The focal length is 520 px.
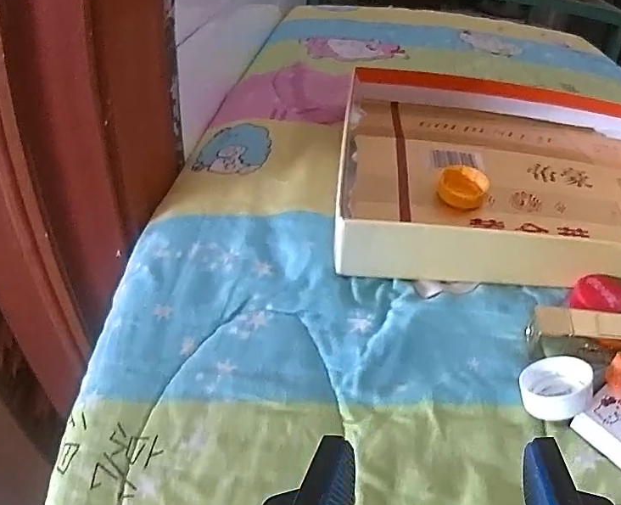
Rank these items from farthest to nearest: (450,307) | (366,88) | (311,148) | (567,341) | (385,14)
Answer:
(385,14) > (366,88) > (311,148) > (450,307) > (567,341)

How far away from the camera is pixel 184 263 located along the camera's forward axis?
27.1 centimetres

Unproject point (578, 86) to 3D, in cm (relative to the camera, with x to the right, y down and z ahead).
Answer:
(30.0, -20.5, 53.5)

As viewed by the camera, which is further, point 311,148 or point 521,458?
point 311,148

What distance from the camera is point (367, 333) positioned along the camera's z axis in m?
0.23

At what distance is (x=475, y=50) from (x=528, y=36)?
183 millimetres

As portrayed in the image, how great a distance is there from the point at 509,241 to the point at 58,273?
0.897 feet

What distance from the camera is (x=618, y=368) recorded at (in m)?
0.18

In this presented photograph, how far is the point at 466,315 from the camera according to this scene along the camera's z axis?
235mm

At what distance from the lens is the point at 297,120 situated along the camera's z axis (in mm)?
406

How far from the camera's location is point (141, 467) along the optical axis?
179 mm

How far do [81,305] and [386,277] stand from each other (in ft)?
0.70

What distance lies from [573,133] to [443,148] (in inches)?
5.89

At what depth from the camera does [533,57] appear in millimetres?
614

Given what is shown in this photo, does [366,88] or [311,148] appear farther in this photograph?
[366,88]

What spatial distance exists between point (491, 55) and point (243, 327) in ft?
1.71

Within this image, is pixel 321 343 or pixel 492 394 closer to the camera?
pixel 492 394

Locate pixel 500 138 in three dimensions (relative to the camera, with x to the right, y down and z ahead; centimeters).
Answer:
(14.5, -9.2, 38.5)

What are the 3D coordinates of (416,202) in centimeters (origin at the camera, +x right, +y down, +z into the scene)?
(6.2, -3.0, 30.6)

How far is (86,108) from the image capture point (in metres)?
0.26

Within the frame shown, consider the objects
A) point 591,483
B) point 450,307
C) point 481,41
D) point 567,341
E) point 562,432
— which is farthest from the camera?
point 481,41

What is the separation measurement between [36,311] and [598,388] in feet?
1.18

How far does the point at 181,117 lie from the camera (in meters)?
0.36
